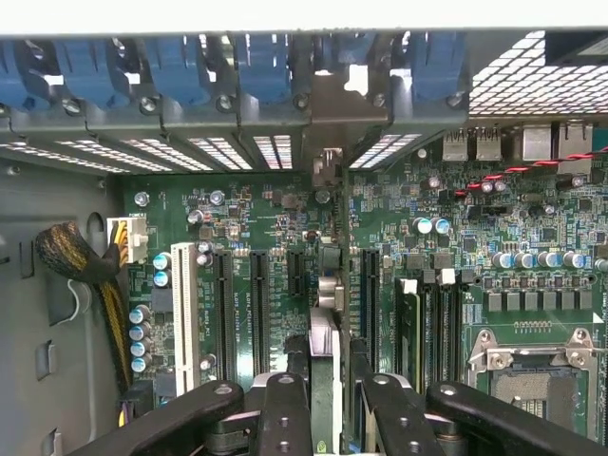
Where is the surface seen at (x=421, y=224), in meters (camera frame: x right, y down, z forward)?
(0.064, -0.004, 0.203)

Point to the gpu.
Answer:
[328,286]

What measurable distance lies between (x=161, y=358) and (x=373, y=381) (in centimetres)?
14.6

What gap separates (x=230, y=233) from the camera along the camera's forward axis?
8.19 inches

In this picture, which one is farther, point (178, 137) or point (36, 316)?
point (36, 316)

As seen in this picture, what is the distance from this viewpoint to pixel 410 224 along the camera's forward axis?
210mm

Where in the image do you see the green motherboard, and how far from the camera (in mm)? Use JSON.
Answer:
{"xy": [532, 218], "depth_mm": 211}

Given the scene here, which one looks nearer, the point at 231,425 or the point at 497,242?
the point at 231,425

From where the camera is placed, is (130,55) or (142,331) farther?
(142,331)

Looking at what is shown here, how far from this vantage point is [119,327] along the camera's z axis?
19.8 centimetres

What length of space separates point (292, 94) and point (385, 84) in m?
0.025

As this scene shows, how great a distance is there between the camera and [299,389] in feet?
0.329

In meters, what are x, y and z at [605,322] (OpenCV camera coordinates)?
(0.176, 0.052, 0.214)

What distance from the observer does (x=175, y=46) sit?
0.080 m

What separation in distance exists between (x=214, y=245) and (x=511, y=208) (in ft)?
0.541

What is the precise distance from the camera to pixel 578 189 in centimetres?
21.1

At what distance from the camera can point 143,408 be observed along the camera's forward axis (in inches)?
7.78

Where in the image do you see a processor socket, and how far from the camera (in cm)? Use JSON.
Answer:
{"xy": [532, 381], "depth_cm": 21.3}

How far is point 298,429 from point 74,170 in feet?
0.491

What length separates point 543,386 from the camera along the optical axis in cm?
21.3
